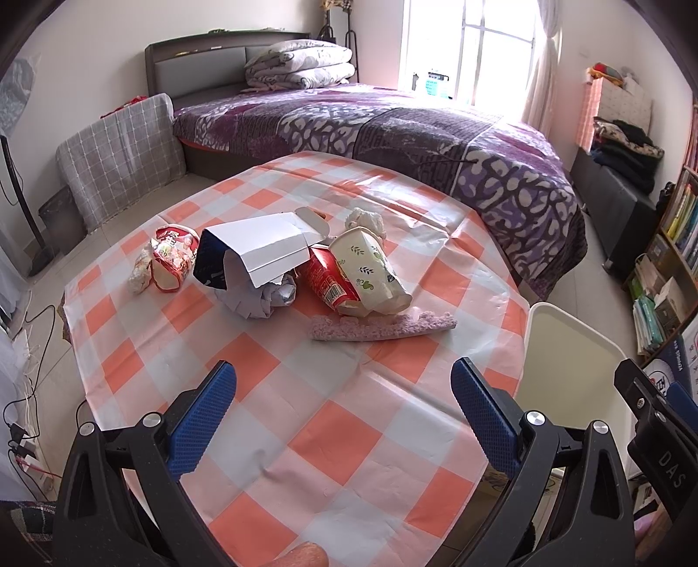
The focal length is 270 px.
Please tell me whether the snack bag at (172, 257) or the tissue wad at (364, 220) is farther from the camera.

the tissue wad

Give me the depth of the red packet at (327, 279). I need it in millimeters.

about 264 millimeters

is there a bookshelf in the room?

Yes, on the right.

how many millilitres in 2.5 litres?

2500 millilitres

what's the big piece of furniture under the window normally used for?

Sleeping on.

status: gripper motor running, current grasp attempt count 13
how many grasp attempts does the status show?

The status shows 13 grasp attempts.

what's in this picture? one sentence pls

Two black gripper arms with blue pads reach over a table with a checked cloth and some litter on it, in a bedroom with a bed by the window.

The point at (371, 271) is how far from the camera? I need it in millimeters.

about 247 millimeters

